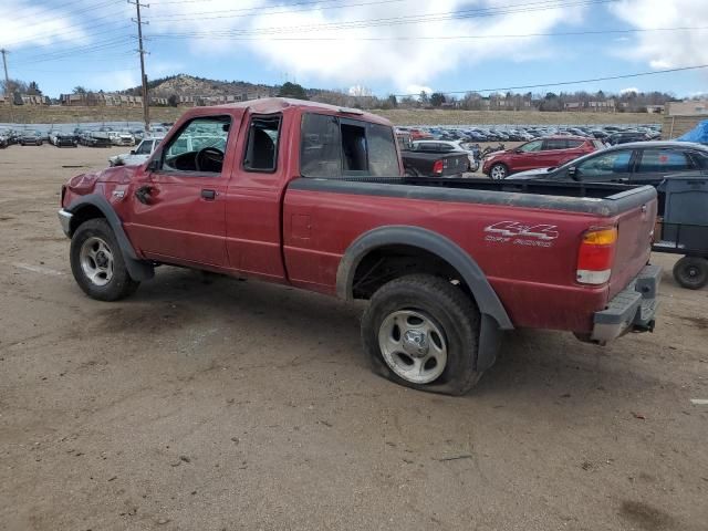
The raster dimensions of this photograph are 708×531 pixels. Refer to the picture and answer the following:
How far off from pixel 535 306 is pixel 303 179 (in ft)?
6.25

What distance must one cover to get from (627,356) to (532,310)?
5.72 feet

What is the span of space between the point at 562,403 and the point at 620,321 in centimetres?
88

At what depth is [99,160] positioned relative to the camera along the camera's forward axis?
3272cm

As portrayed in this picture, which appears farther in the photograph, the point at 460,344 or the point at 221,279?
the point at 221,279

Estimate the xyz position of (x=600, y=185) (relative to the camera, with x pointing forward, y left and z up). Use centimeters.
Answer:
(473, -204, 66)

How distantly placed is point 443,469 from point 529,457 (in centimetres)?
51

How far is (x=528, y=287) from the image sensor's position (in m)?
3.31

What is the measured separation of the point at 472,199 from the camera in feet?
11.3

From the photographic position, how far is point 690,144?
10078 mm

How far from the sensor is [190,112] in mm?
4906

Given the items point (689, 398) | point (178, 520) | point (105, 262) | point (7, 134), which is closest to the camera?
point (178, 520)

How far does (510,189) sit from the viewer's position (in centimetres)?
523

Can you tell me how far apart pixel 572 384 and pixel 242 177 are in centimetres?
291

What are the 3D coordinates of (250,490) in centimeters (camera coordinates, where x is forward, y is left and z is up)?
(284, 51, -112)

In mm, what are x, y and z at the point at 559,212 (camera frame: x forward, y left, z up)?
(3156, -1135, 291)

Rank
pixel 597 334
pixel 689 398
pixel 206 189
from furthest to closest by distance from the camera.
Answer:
pixel 206 189
pixel 689 398
pixel 597 334

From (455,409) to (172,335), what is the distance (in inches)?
101

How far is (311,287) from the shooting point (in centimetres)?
429

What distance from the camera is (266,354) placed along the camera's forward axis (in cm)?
455

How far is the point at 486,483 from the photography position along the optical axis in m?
2.92

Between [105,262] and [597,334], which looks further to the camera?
[105,262]

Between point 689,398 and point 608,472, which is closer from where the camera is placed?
point 608,472
